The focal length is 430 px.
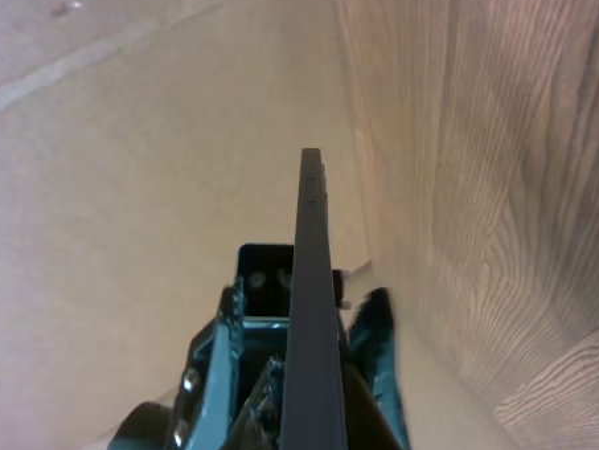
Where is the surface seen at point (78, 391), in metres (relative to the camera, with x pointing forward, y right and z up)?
(0.720, -0.360, -0.272)

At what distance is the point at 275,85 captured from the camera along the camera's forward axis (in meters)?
0.48

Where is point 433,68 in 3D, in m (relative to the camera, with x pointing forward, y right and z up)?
(0.361, 0.115, 0.134)

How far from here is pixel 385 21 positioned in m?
0.38

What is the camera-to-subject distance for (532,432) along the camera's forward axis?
0.66 meters

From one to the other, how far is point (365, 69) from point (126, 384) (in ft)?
2.23

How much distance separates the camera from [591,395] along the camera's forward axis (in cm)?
43.2

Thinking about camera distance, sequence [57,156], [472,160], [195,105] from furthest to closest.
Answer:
1. [195,105]
2. [57,156]
3. [472,160]

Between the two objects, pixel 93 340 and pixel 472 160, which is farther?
pixel 93 340

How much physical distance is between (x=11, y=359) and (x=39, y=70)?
415 mm

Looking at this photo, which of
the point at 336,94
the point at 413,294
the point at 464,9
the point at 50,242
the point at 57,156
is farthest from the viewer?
the point at 413,294

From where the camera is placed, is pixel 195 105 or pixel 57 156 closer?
pixel 57 156

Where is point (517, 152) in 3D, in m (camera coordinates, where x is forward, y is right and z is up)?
(0.326, 0.172, 0.057)

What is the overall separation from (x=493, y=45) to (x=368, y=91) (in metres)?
0.22

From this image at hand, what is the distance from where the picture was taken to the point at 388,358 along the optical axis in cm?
13.2

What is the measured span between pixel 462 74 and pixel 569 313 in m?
0.24

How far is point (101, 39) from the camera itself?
1.193 ft

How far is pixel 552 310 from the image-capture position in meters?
0.41

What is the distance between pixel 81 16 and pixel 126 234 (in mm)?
257

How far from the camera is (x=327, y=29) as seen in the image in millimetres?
467

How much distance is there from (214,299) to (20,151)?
406 mm

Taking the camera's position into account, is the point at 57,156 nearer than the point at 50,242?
Yes

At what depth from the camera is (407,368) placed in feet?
2.98
